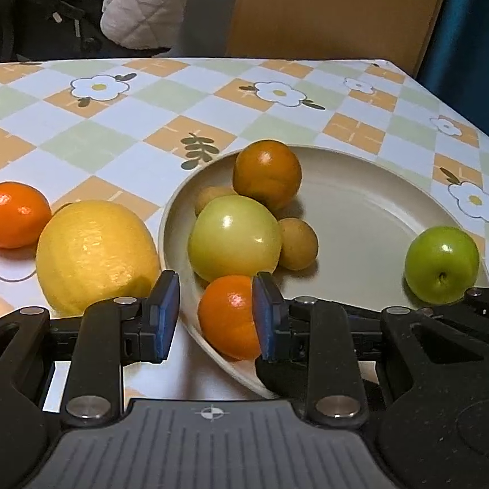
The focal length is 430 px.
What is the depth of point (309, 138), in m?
0.365
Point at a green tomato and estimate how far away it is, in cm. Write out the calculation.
Location: (237, 237)
Edge pixels: (188, 242), (279, 230)
Size in the image = √((279 - 188)² + (242 - 230)²) = 92 px
Physical size ≈ 4.5 cm
Depth = focal length × physical size / size in the image = 430 × 4.5 / 92 = 21.0 cm
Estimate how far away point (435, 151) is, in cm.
38.8
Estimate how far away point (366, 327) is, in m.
0.097
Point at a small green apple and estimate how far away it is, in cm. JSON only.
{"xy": [442, 257], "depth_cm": 20.5}
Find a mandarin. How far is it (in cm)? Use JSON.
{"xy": [13, 214], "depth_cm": 20.6}
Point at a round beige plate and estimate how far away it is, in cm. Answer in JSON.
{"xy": [363, 211], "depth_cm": 28.2}
